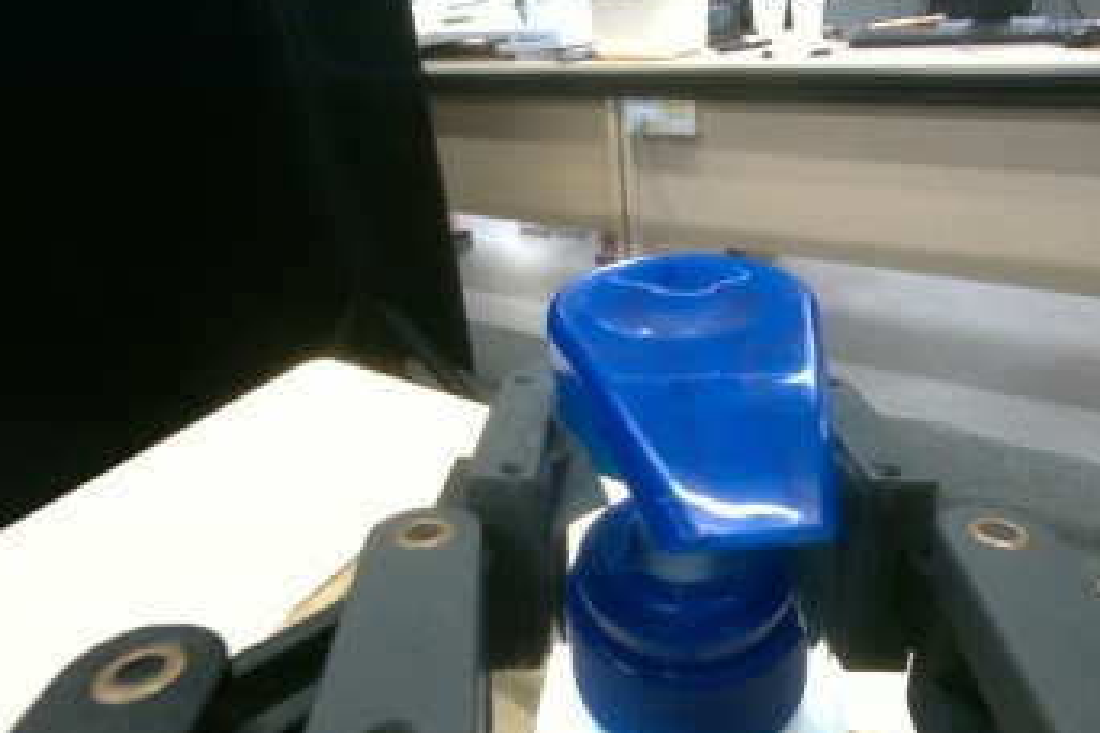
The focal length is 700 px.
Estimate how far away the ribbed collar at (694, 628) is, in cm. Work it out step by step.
Real size ≈ 2.6 cm
Opposite edges: (567, 628), (802, 628)
Size in pixels = 802 − 567 = 235 px
Distance = focal length × real size ÷ size in pixels = 700 × 2.6 ÷ 235 = 7.7 cm
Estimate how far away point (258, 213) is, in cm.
139.4
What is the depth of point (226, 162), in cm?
132.2
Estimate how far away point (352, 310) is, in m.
1.562
